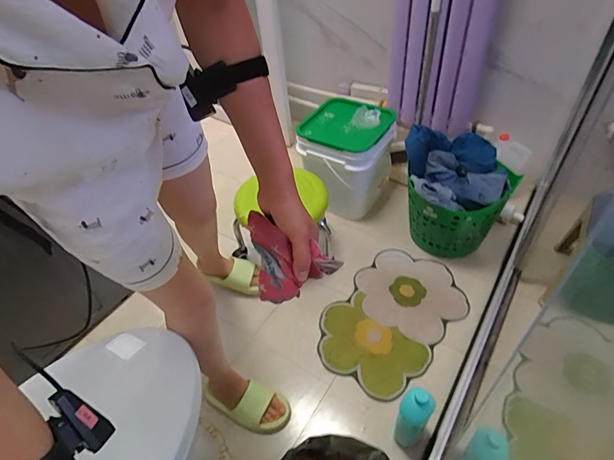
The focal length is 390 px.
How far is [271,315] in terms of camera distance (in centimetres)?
129.2

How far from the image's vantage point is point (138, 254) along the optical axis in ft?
2.020

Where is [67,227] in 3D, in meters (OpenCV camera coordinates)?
(-0.329, -0.003, 0.531)

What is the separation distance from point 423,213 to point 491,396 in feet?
1.824

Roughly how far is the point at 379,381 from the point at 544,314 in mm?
530

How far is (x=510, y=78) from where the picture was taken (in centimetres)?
123.9

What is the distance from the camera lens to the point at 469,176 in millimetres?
1231

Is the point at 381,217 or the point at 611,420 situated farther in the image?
the point at 381,217

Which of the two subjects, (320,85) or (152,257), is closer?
(152,257)

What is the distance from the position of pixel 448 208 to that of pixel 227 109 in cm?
86.9

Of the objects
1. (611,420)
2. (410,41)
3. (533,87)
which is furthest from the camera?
(410,41)

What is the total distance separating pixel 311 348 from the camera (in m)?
1.203

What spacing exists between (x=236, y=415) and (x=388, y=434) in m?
0.407

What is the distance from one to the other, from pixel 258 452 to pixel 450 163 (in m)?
1.051

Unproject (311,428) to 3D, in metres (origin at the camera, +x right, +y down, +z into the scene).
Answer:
(0.011, 0.557, 1.081)

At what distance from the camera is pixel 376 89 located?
5.114 ft

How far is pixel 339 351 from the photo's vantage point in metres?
1.174

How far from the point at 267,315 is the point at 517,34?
3.854ft

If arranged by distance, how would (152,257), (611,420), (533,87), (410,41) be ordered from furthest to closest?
(410,41) → (533,87) → (611,420) → (152,257)

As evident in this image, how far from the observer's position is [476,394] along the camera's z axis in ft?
3.490

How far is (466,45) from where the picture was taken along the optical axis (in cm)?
124.5

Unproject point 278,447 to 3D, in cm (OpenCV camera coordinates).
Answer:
(-7.9, 59.6, 105.6)

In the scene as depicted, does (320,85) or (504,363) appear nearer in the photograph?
(504,363)
